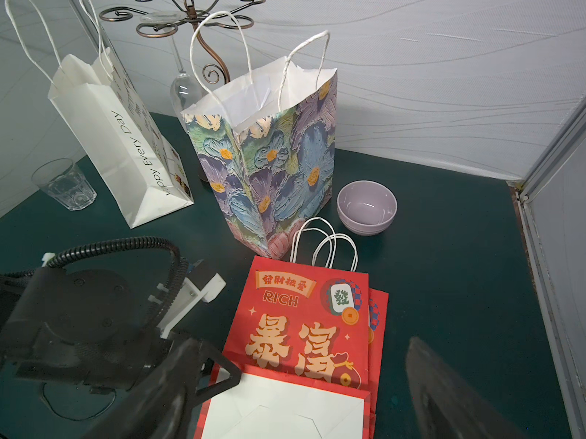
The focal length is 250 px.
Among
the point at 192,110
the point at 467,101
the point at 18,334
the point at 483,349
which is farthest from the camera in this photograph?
the point at 467,101

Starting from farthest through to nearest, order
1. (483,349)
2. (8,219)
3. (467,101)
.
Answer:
1. (8,219)
2. (467,101)
3. (483,349)

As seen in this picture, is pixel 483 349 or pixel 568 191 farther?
pixel 568 191

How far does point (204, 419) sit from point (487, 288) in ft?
1.59

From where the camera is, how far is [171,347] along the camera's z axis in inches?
10.57

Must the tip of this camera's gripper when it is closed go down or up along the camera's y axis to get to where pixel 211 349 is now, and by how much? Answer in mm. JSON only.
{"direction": "down", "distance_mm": 91}

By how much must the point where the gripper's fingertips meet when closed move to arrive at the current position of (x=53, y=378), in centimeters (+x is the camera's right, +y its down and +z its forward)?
(-19.2, 6.8, 10.7)

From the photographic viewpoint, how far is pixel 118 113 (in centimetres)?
43.9

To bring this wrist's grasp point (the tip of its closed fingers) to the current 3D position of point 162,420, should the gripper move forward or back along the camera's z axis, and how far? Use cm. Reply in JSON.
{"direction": "back", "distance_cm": 1.9}

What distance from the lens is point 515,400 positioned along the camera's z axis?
0.33m

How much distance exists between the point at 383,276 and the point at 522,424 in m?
0.24

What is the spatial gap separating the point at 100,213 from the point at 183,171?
20.6 centimetres

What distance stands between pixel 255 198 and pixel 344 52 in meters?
0.42

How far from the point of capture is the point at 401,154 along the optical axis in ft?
2.16

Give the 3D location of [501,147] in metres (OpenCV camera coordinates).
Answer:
(0.478, -0.153, 0.548)

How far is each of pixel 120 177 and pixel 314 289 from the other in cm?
43.5

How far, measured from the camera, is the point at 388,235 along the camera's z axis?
50.4cm

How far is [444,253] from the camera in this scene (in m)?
0.47

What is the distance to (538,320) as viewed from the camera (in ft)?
1.27

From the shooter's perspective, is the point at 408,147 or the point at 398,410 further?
the point at 408,147

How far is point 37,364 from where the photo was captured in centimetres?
19.1

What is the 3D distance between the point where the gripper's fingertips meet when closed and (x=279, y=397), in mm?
303

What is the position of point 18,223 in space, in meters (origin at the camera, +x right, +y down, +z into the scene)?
(-0.633, 0.008, 0.590)

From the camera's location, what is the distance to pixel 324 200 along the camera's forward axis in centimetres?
54.9

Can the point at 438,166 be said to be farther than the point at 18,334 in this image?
Yes

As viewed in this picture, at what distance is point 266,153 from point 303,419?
0.33 m

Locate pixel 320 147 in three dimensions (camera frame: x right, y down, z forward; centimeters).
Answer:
(5.0, -11.8, 42.7)
